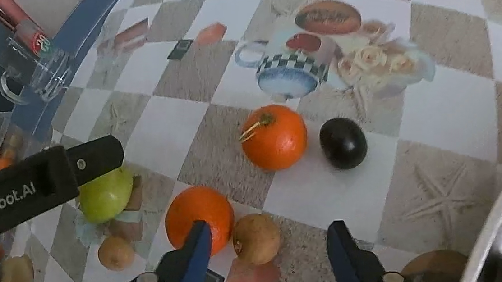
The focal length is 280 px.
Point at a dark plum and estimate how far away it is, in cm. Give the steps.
Pixel: (343, 143)
Edges: (331, 118), (355, 167)
Span in pixels = √((355 − 331)² + (167 − 118)²) = 55 px
True span ≈ 2.9 cm
Depth = focal length × true span ÷ span in pixels = 280 × 2.9 ÷ 55 = 14.8 cm
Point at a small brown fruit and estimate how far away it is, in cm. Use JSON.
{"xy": [256, 238], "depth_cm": 13.3}
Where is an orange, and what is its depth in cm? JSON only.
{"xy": [196, 203], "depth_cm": 14.0}
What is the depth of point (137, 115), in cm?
22.4
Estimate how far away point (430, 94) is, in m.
0.151
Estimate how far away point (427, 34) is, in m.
0.164
